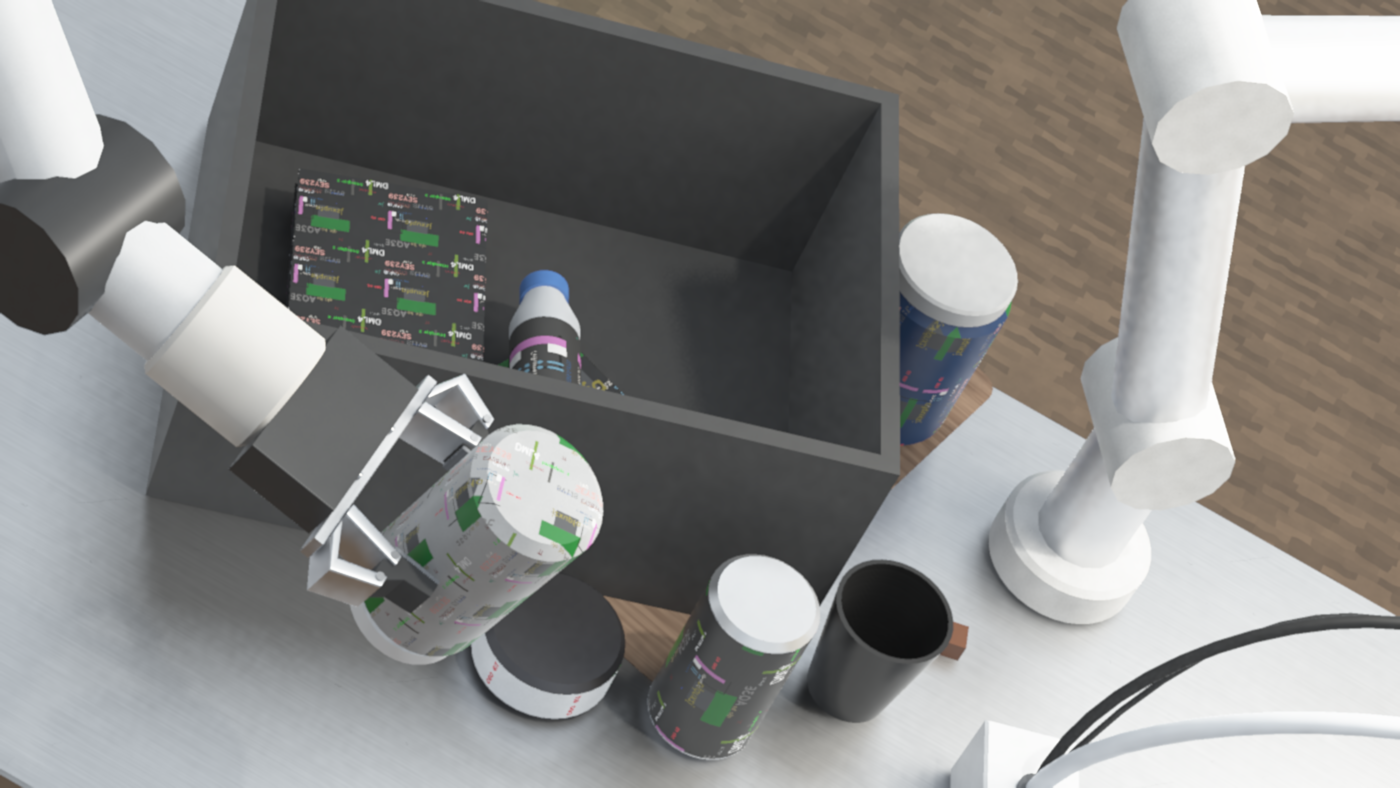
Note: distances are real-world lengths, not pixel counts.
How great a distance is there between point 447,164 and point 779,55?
142.4 centimetres

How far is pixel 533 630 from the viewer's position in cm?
205.5

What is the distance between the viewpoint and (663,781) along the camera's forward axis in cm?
206.4

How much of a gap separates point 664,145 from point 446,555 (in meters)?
0.58

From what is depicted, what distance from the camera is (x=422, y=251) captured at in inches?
86.24

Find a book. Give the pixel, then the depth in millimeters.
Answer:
(389, 262), 2178 millimeters

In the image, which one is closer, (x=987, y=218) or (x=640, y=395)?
(x=640, y=395)

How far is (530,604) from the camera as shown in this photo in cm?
206.5

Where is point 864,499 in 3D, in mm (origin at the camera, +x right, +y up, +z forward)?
(94, -60, 2050)

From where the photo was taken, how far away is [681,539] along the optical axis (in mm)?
2085

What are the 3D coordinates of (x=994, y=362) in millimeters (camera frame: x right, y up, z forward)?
(286, 31, 3491)

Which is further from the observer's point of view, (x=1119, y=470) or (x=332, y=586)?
(x=1119, y=470)

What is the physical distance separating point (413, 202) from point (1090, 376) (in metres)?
0.43

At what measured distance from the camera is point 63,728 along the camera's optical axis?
1959 millimetres

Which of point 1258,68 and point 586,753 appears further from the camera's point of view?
point 586,753

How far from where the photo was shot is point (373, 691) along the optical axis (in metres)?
2.04

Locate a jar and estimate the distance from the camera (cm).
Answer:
(486, 541), 170.9 cm

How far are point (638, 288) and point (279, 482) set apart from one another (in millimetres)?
590

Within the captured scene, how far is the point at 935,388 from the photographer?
222.6 centimetres
